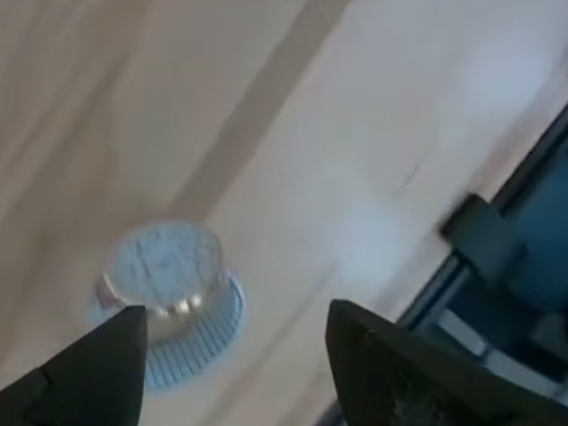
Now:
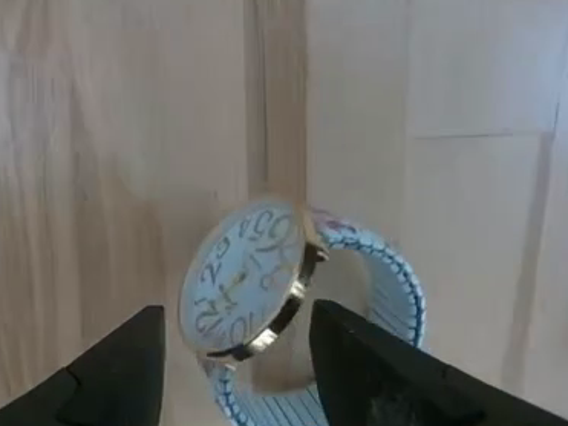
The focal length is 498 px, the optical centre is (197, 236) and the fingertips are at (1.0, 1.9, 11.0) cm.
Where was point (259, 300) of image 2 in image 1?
[172, 287]
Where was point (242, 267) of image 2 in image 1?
[166, 259]
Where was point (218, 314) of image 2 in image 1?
[135, 278]
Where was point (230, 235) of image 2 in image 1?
[162, 233]
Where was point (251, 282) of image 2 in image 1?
[170, 273]
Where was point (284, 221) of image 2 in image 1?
[206, 249]
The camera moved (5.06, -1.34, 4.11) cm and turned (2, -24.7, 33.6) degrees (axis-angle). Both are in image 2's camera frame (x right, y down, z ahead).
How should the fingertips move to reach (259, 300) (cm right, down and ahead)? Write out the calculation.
Match in image 1: (172, 287)
Lens distortion: small
With the camera's turn undone = (172, 287) rotated by (-2, 24.7, -33.6) degrees = (426, 249)
Shift in x = 426 - 259 = 167 px
Pixels from centre = 426 - 197 = 229 px
Depth = (focal length * move right - pixels from centre * move ahead) / shift = (498 * 5.06 - 229 * 4.11) / 167 = (2519.88 - 941.19) / 167 = 1578.69 / 167 = 9.5 cm
Right of the camera = (x - centre x) * depth / focal length = (259 - 197) * 9.5 / 498 = 1.2 cm
Down from the camera = (y - centre y) * depth / focal length = (300 - 236) * 9.5 / 498 = 1.2 cm
From the fingertips = (right, down, depth) - fingertips = (1.2, 1.2, 9.5) - (1.0, 1.9, 11.0) = (0.2, -0.7, -1.5) cm
Between the fingers? maybe
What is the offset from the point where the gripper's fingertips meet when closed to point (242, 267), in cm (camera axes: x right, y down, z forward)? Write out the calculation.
Match in image 1: (166, 259)
Lens distortion: small
With the camera's turn undone = (166, 259) rotated by (-2, 24.7, -33.6) degrees = (402, 227)
Shift in x = 402 - 242 = 160 px
Pixels from centre = 402 - 197 = 205 px
Depth = (focal length * move right - pixels from centre * move ahead) / shift = (498 * 5.06 - 205 * 4.11) / 160 = (2519.88 - 842.55) / 160 = 1677.33 / 160 = 10.5 cm
Right of the camera = (x - centre x) * depth / focal length = (242 - 197) * 10.5 / 498 = 0.9 cm
Down from the camera = (y - centre y) * depth / focal length = (267 - 236) * 10.5 / 498 = 0.7 cm
From the fingertips = (right, down, depth) - fingertips = (0.9, 0.7, 10.5) - (1.0, 1.9, 11.0) = (-0.1, -1.2, -0.5) cm
Between the fingers? maybe
